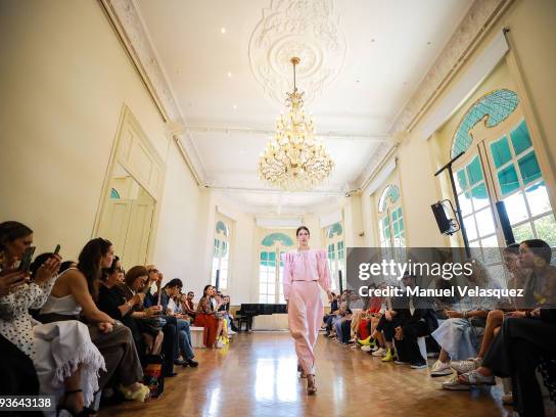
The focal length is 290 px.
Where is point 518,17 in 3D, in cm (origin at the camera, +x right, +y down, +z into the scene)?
(282, -223, 324)

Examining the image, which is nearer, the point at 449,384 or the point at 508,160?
the point at 449,384

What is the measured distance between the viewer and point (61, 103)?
9.62 feet

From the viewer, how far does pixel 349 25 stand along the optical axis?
13.8ft

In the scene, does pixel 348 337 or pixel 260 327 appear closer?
pixel 348 337

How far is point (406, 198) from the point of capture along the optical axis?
608 centimetres

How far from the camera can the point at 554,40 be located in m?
2.79

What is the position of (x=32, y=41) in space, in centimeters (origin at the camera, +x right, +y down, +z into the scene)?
(-212, -144, 258)

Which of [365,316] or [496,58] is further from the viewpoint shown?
[365,316]

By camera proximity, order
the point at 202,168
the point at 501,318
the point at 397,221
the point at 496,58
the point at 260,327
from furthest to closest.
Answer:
the point at 260,327, the point at 202,168, the point at 397,221, the point at 496,58, the point at 501,318

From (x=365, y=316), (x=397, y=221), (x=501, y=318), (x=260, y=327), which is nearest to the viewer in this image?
(x=501, y=318)

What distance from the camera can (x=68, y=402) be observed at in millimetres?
1453

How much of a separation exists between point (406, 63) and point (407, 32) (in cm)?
64

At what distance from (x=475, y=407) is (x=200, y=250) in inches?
299

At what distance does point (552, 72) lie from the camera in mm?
2835

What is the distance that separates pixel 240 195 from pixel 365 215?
186 inches

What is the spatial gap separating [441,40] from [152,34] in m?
4.45

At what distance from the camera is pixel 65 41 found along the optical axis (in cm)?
299

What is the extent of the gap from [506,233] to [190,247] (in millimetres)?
7121

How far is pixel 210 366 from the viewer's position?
137 inches

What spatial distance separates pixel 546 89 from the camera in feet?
9.54

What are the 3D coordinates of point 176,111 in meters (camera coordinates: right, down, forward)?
(-2.13, -2.03, 6.14)

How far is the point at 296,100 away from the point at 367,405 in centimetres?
431
